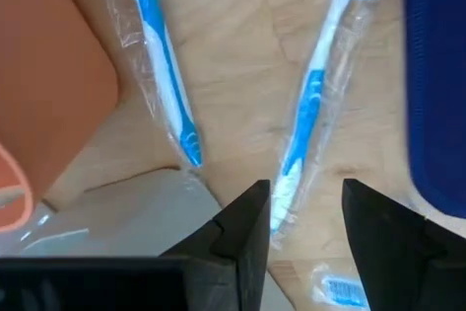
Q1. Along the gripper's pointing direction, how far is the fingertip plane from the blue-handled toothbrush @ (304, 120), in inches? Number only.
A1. 2.3

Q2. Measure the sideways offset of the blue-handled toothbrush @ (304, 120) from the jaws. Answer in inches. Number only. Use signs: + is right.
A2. +0.2

